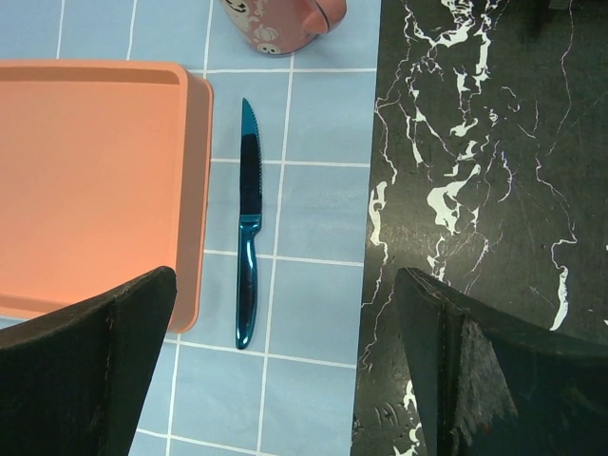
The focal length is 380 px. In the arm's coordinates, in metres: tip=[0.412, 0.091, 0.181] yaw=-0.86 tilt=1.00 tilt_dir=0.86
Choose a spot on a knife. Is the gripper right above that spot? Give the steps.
Knife: at (250, 218)
Where the gripper would land: (334, 272)
Offset right in the picture ≈ -0.071 m
Offset up in the picture ≈ 0.046 m
Picture right, in the arm's axes = (cos(yaw), sin(yaw)) = (cos(-0.86), sin(-0.86)) = (0.652, -0.758)
Picture up, in the arm's axes = (-sin(yaw), cos(yaw)) = (0.758, 0.652)
Move = offset right × picture right + offset up × picture up = -0.071 × (0.652, -0.758) + 0.046 × (0.758, 0.652) = (-0.011, 0.084) m
Target = tip + move = (0.412, 0.091) + (-0.011, 0.084) = (0.401, 0.175) m
Distance to move = √((-0.011)² + 0.084²) = 0.085 m
Lined up (within 0.02 m)? 0.085 ≥ 0.02, so no
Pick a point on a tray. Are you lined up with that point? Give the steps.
Tray: at (106, 140)
Where the gripper would land: (334, 272)
Offset right in the picture ≈ -0.206 m
Offset up in the picture ≈ 0.119 m
Picture right, in the arm's axes = (cos(yaw), sin(yaw)) = (cos(-0.86), sin(-0.86)) = (0.652, -0.758)
Picture up, in the arm's axes = (-sin(yaw), cos(yaw)) = (0.758, 0.652)
Move = offset right × picture right + offset up × picture up = -0.206 × (0.652, -0.758) + 0.119 × (0.758, 0.652) = (-0.044, 0.234) m
Target = tip + move = (0.412, 0.091) + (-0.044, 0.234) = (0.368, 0.325) m
Distance to move = √((-0.044)² + 0.234²) = 0.238 m
Lined up (within 0.02 m)? 0.238 ≥ 0.02, so no
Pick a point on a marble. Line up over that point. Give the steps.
Marble: at (488, 199)
Where the gripper would land: (334, 272)
Offset right in the picture ≈ 0.121 m
Offset up in the picture ≈ 0.057 m
Picture right, in the arm's axes = (cos(yaw), sin(yaw)) = (cos(-0.86), sin(-0.86)) = (0.652, -0.758)
Picture up, in the arm's axes = (-sin(yaw), cos(yaw)) = (0.758, 0.652)
Move = offset right × picture right + offset up × picture up = 0.121 × (0.652, -0.758) + 0.057 × (0.758, 0.652) = (0.122, -0.055) m
Target = tip + move = (0.412, 0.091) + (0.122, -0.055) = (0.534, 0.036) m
Distance to move = √(0.122² + (-0.055)²) = 0.134 m
Lined up already (within 0.02 m)? 0.134 ≥ 0.02, so no
